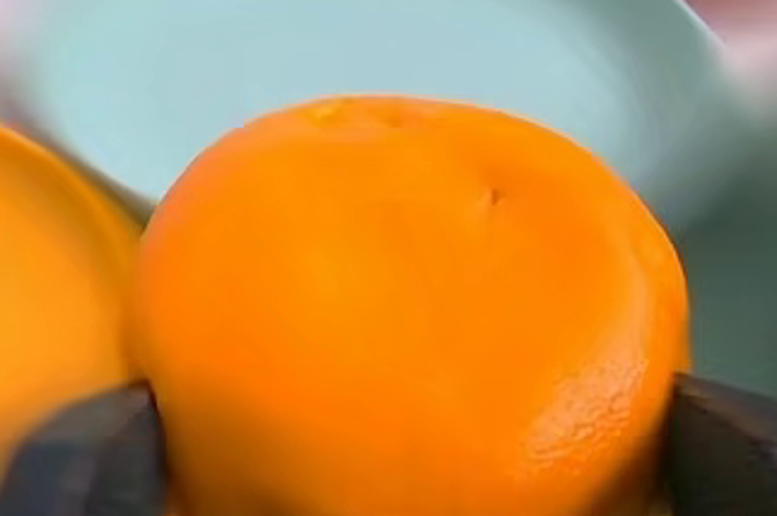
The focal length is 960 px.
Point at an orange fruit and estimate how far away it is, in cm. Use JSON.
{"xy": [404, 384], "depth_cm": 8.9}
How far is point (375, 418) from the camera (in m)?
0.088
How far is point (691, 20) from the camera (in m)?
0.287
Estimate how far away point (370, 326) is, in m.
0.092
